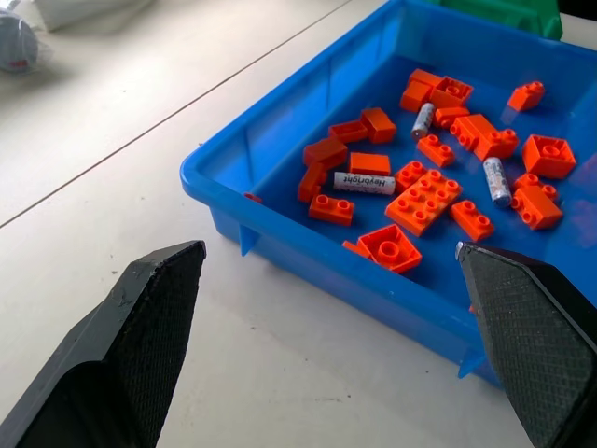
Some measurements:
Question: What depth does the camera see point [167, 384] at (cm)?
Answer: 7.3 centimetres

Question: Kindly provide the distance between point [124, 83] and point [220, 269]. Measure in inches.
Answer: 8.6 inches

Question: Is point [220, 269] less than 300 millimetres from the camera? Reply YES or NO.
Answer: YES

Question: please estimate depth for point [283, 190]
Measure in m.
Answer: 0.264 metres

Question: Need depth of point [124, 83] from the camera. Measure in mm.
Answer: 329 millimetres

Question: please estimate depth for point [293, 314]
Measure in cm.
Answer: 21.2 centimetres

